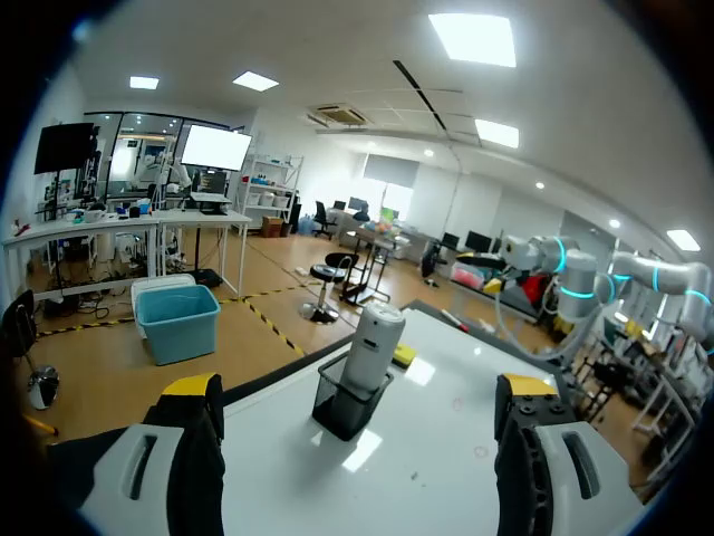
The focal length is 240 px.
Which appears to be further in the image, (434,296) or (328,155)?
(328,155)

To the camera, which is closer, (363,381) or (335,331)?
(363,381)

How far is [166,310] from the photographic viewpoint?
1.140 meters

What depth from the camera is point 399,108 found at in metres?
2.785

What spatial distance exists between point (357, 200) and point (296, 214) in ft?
5.155

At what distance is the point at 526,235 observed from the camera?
12.926 ft

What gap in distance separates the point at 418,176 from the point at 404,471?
543.9 cm

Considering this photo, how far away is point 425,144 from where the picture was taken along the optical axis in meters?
3.798

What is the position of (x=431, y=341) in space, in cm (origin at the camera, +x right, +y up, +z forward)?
(19.2, -18.2, 62.5)

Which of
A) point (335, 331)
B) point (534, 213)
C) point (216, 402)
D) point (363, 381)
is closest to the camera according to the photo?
point (216, 402)

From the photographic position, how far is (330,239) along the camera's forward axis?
553.7cm

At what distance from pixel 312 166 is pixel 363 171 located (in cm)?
130.5

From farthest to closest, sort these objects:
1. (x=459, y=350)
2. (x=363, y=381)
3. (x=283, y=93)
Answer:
1. (x=283, y=93)
2. (x=459, y=350)
3. (x=363, y=381)

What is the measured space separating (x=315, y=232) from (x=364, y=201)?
1.408 m

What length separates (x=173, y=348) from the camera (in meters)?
0.982

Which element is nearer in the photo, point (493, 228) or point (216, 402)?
point (216, 402)

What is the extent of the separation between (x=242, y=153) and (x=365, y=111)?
95.85 inches

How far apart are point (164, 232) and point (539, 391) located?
1.835 meters

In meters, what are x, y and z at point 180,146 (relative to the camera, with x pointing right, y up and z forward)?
(-3.998, 2.835, 3.430)

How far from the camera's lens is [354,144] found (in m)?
5.009

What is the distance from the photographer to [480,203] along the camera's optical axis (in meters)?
4.328

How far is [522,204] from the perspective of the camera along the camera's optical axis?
3.874m

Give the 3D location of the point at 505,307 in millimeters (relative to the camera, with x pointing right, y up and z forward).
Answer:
(980, -216, 1394)
